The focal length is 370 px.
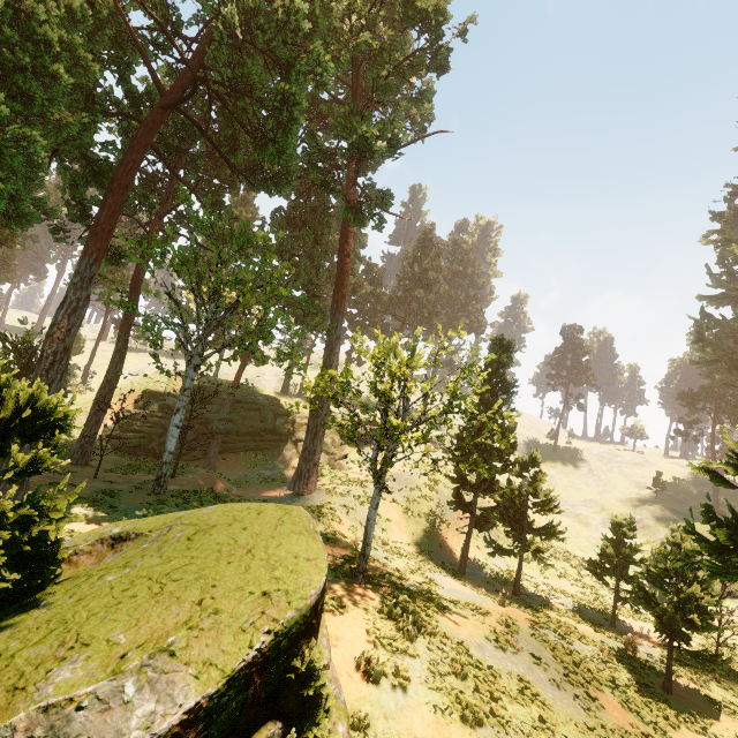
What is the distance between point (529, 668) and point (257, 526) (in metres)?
11.8

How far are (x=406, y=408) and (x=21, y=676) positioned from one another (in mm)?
12499

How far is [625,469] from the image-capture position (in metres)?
61.4

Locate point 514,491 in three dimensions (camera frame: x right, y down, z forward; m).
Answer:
(9.01, 7.59, 22.80)

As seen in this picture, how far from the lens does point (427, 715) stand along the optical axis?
8.86m

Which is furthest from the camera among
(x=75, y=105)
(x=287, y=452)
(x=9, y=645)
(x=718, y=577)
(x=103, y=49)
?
(x=287, y=452)

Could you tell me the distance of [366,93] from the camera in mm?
31719

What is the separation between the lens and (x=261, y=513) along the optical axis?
772 centimetres

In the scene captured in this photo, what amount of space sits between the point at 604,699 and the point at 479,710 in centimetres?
709

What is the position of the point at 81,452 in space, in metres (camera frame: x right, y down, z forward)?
(-18.09, 5.26, 23.20)

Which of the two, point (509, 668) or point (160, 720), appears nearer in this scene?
point (160, 720)

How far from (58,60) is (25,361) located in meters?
19.1

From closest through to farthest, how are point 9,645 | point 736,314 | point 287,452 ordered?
point 9,645
point 287,452
point 736,314

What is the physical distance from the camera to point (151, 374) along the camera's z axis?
3816cm

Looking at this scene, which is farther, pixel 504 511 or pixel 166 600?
pixel 504 511

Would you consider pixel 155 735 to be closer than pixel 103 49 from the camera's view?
Yes

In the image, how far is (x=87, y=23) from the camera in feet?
52.3

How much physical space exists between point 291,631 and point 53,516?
366 centimetres

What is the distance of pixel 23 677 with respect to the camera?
391 cm

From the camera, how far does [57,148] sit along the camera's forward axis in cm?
1742

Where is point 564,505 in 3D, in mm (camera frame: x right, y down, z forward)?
(22843, 15970, 43125)

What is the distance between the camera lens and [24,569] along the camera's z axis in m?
5.27

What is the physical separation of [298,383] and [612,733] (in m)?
58.6
